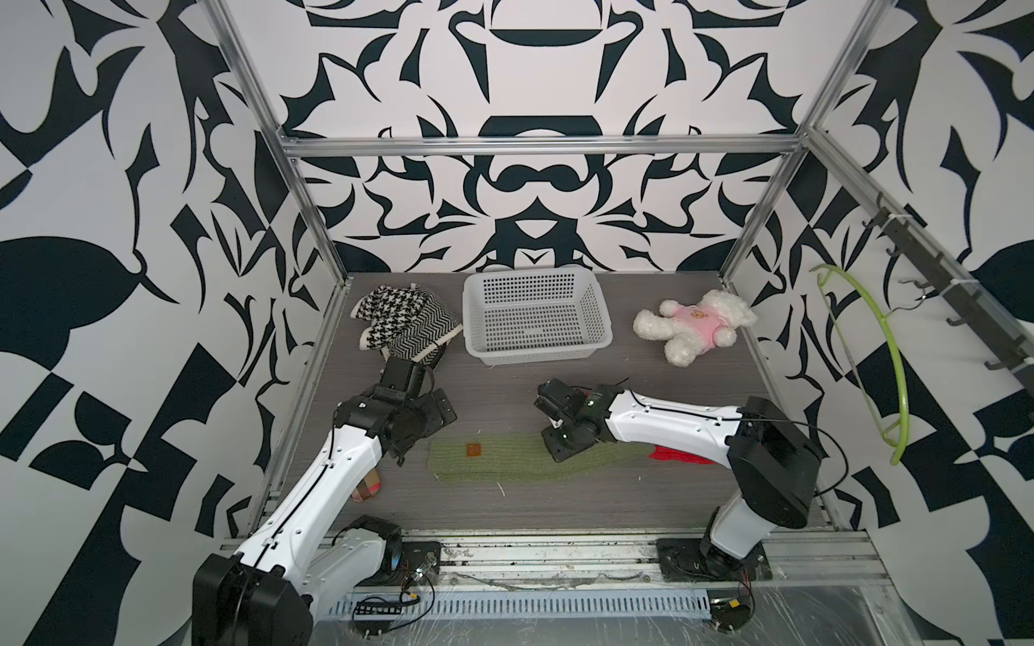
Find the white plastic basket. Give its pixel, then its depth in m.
(509, 319), 1.113 m
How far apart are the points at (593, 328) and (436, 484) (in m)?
0.519
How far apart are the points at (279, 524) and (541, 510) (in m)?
0.520
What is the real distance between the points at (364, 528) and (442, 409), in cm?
22.1
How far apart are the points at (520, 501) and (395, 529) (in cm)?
25.7
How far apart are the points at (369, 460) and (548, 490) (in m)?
0.438
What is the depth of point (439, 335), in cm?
100.8
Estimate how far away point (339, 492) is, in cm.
47.3
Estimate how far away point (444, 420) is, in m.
0.733
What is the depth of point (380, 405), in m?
0.572
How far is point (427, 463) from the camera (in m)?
0.858
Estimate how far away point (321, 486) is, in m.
0.471
